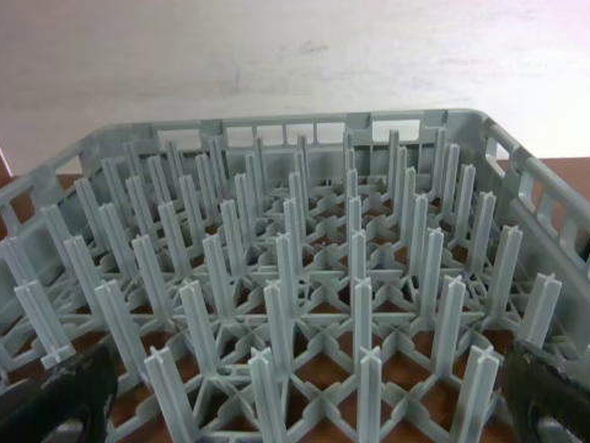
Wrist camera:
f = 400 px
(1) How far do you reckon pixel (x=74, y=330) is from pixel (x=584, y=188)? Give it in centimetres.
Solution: Approximately 58.2 centimetres.
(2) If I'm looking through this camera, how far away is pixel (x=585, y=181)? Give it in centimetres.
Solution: Approximately 50.5 centimetres.
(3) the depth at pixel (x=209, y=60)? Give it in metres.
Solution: It's about 0.566 metres away.
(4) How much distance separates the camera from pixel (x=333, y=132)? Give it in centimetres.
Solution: About 54.6 centimetres.
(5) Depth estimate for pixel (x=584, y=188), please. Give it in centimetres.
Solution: Depth: 48.7 centimetres.
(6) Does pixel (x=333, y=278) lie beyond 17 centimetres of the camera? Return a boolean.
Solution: true
